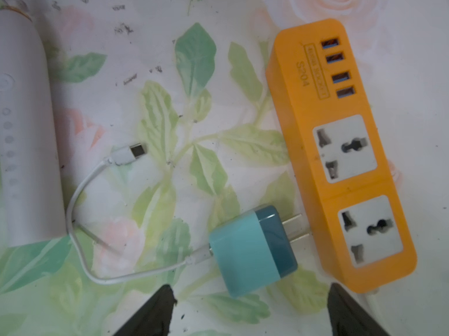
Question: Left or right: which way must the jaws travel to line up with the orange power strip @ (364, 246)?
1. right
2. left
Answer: 1.

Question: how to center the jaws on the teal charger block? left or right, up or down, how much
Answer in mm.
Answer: left 1 mm, up 6 mm

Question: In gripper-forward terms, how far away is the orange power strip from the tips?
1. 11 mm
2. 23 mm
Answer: 2.

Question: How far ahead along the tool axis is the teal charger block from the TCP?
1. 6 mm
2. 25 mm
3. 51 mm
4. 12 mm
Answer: 2.

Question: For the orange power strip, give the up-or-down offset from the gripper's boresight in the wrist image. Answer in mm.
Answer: up 6 mm

